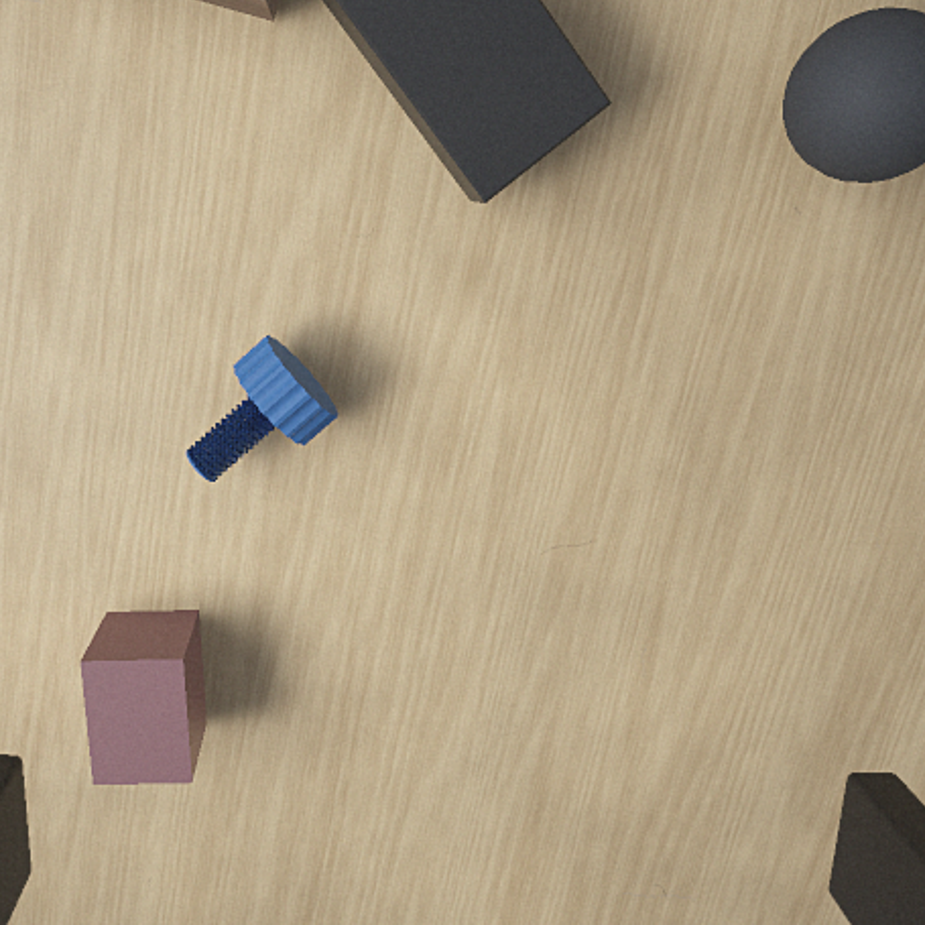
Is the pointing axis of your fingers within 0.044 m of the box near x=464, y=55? No.
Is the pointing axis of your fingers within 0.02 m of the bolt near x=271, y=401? No.
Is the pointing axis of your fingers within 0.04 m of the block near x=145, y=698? No.
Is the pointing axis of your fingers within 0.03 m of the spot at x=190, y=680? No.
